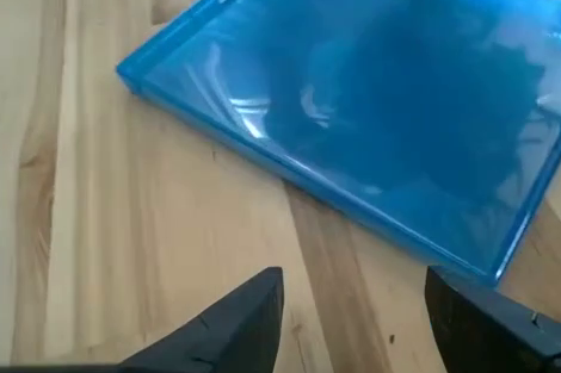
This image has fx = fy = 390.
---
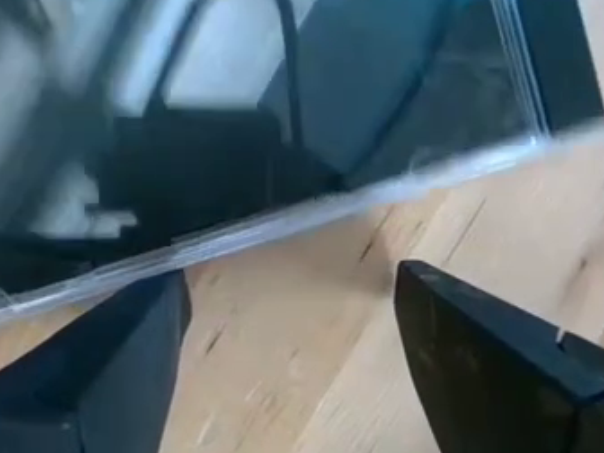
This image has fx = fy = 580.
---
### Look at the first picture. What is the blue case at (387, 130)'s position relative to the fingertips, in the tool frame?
0.6 in to the right; 1.3 in up; 2.2 in forward

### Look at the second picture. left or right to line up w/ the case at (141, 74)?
left

